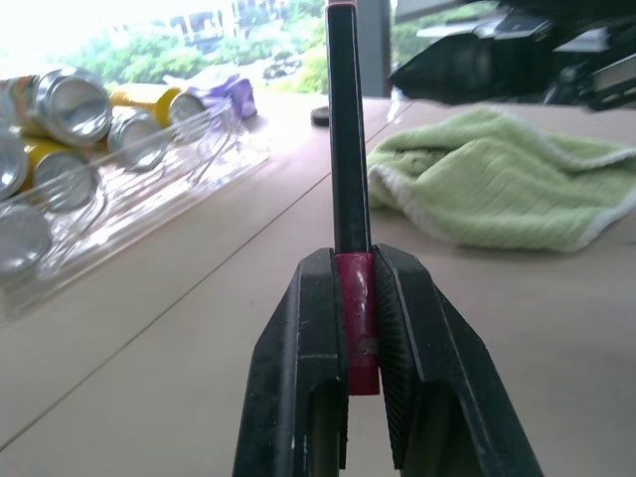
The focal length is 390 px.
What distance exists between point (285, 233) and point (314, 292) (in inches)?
9.88

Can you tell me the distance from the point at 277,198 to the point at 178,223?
0.305 feet

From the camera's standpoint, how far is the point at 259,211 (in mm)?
358

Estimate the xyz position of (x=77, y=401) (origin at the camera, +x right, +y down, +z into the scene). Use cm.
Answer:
(-13.0, 8.8, 21.1)

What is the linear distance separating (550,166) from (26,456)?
39.3cm

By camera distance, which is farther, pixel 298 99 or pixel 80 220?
pixel 298 99

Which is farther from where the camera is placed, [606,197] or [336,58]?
[606,197]

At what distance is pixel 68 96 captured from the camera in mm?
288

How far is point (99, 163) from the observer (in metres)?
0.31

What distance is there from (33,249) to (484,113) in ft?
1.21

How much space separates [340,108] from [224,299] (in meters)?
0.19

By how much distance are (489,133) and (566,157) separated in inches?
2.59

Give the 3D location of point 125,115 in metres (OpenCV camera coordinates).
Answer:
(-0.160, -0.104, 0.326)

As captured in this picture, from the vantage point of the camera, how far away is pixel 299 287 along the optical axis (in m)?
0.08

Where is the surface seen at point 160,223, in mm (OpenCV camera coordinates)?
(-141, -16, 354)

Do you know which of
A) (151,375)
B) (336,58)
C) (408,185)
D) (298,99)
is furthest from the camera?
(298,99)

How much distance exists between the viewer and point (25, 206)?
0.878 feet

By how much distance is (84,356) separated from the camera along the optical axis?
0.24 m

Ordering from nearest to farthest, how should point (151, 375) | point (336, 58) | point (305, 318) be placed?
point (305, 318), point (336, 58), point (151, 375)

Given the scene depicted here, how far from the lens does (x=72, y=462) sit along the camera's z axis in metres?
0.18

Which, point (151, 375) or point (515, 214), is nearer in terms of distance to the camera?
point (151, 375)

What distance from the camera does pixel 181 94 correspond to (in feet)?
1.20

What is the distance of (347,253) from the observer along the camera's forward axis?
8.9 cm
